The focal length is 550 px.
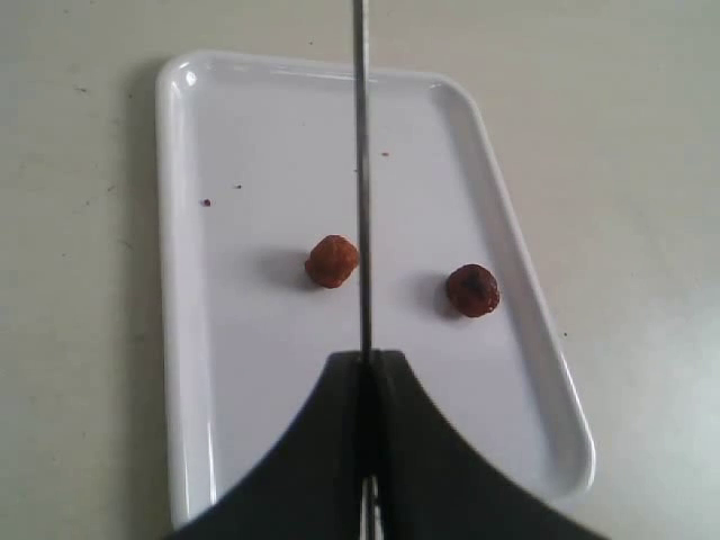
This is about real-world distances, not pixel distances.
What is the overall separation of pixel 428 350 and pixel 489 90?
0.670 feet

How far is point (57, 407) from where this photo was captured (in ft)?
0.705

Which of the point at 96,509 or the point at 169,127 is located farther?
the point at 169,127

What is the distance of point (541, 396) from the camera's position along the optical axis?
28.5 cm

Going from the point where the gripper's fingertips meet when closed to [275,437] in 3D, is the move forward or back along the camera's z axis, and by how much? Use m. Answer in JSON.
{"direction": "forward", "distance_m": 0.114}

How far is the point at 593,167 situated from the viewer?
1.265 feet

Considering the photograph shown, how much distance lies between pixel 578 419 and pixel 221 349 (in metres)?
0.179

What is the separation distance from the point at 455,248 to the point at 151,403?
0.571ft

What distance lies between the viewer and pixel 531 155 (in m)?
0.370

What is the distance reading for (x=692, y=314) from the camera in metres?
0.350

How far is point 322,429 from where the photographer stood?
85 millimetres

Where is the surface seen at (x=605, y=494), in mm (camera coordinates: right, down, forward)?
(121, 122, 273)

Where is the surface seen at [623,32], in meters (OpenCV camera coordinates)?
(0.229, -0.183, 0.482)

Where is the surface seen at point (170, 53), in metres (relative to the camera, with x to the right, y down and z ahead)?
(-0.105, -0.107, 0.312)

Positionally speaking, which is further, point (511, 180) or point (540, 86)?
point (540, 86)

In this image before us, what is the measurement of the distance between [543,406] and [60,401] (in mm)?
220

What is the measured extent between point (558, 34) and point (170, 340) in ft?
1.259

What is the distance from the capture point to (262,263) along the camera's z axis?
0.881 feet

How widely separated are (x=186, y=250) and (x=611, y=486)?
0.236m

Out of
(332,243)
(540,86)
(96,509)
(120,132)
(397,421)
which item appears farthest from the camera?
(540,86)

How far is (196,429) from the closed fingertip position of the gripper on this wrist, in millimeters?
128

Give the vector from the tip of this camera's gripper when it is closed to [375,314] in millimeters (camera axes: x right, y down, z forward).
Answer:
(7, 3, 156)

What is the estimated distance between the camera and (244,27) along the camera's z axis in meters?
0.341

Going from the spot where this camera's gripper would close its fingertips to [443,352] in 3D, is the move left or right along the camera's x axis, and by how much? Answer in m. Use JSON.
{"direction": "right", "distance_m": 0.042}

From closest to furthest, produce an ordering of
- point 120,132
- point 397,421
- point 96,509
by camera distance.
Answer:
point 397,421 < point 96,509 < point 120,132

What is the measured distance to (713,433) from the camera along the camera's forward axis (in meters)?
0.312
